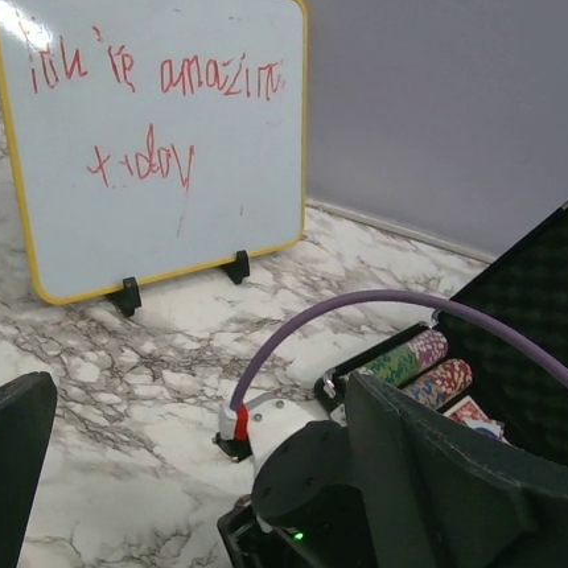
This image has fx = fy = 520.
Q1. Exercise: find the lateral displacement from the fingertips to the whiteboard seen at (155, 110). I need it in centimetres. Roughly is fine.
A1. From here, 6 centimetres left.

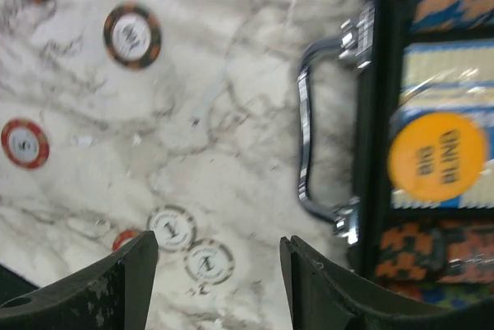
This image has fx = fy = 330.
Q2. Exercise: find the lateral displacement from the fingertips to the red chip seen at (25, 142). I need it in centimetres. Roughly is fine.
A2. From here, 16 centimetres left.

